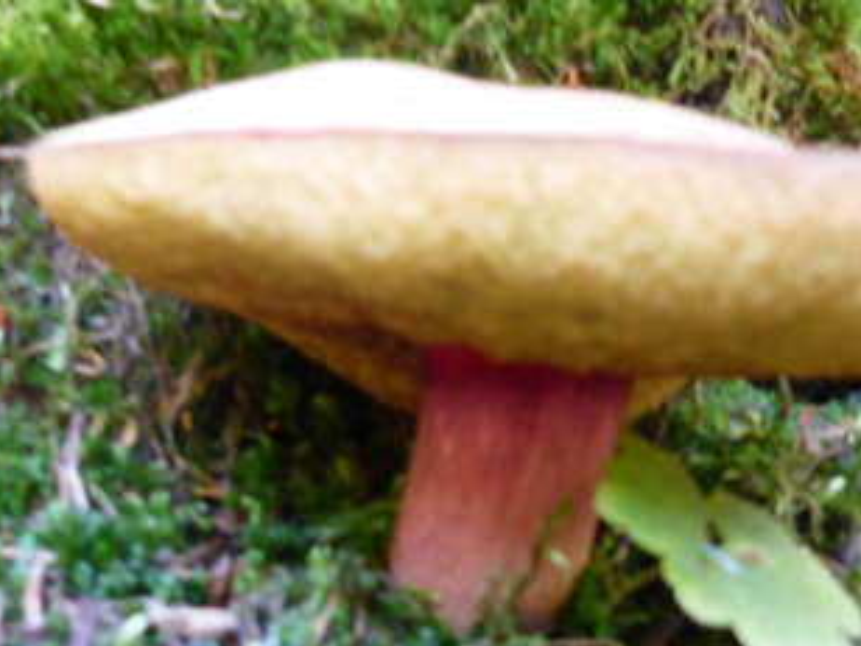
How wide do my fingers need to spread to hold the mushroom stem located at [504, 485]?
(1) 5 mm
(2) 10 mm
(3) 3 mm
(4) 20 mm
4

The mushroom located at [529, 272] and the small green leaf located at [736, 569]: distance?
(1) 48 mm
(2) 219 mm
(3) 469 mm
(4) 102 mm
1

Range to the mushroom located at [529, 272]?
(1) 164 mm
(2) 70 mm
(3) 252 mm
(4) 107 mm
1

